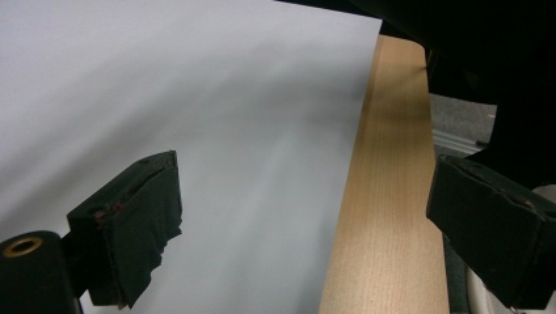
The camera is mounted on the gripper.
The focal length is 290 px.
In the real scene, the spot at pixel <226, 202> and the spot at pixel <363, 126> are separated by 6.5 inches, point to point.
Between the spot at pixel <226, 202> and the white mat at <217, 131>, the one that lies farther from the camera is the white mat at <217, 131>.
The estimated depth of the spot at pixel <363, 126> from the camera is 11.1 inches.
